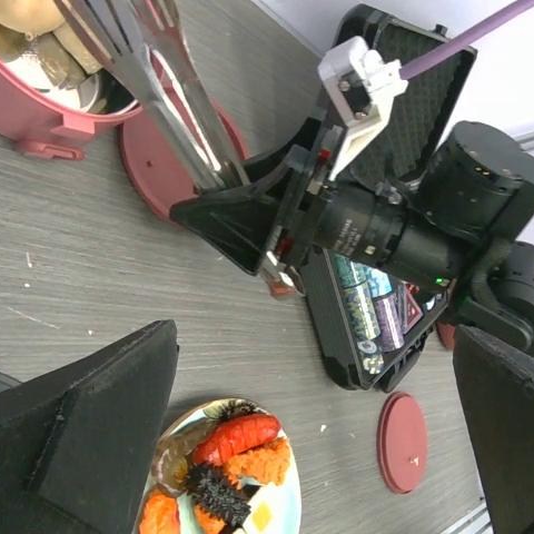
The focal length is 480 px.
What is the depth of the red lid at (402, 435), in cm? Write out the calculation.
Physical size ≈ 13.9 cm
Opposite edges: (402, 393), (402, 493)
Size in pixels = 493 − 393 = 100 px
Distance from the camera = focal length × physical size / size in pixels = 480 × 13.9 / 100 = 66.7 cm
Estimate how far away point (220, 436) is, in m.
0.403
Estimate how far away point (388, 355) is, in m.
0.611
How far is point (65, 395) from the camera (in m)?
0.085
